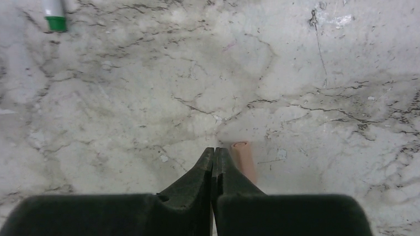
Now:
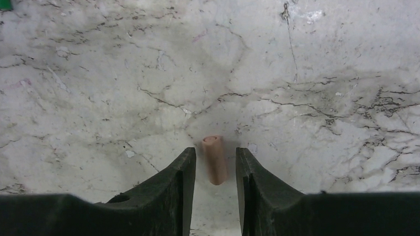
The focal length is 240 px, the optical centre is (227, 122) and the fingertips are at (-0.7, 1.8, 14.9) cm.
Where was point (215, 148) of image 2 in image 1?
[244, 153]
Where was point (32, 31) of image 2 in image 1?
[82, 48]
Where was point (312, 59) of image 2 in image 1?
[342, 64]
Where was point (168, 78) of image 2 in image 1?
[200, 86]
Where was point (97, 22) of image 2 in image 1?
[136, 38]
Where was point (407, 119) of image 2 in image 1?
out of view
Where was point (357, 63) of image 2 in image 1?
[390, 66]
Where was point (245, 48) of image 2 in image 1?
[274, 55]
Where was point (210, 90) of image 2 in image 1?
[239, 97]
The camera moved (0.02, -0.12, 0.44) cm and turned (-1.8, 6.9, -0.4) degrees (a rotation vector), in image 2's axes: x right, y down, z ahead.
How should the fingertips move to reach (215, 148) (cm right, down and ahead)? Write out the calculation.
Match in image 1: (244, 153)
Lens distortion: small
With the camera's turn undone = (244, 153) rotated by (1.8, -6.9, 0.4) degrees = (215, 145)
Shift in y = 145 - 148 = -3 px, too small to triangulate
Estimated depth ≈ 15.4 cm
Right of the camera = (x - centre x) × depth / focal length = (215 - 227) × 15.4 / 240 = -0.8 cm
Down from the camera = (y - centre y) × depth / focal length = (148 - 122) × 15.4 / 240 = 1.7 cm
Offset = (right, down, depth) - fingertips = (-0.8, 1.7, 15.4) - (-0.7, 1.8, 14.9) = (-0.1, -0.1, 0.5) cm
Would closing now pinch that exact spot? yes
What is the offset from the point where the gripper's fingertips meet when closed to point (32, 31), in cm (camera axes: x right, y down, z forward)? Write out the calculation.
Match in image 1: (82, 48)
Lens distortion: small
With the camera's turn undone = (82, 48) rotated by (1.8, -6.9, 0.4) degrees = (38, 32)
Shift in x = 38 - 32 = 6 px, too small to triangulate
Estimated depth ≈ 13.8 cm
Right of the camera ≈ -11.4 cm
Down from the camera ≈ -5.3 cm
Offset = (right, down, depth) - fingertips = (-11.4, -5.3, 13.8) - (-0.7, 1.8, 14.9) = (-10.7, -7.1, -1.1) cm
Would closing now pinch that exact spot? no
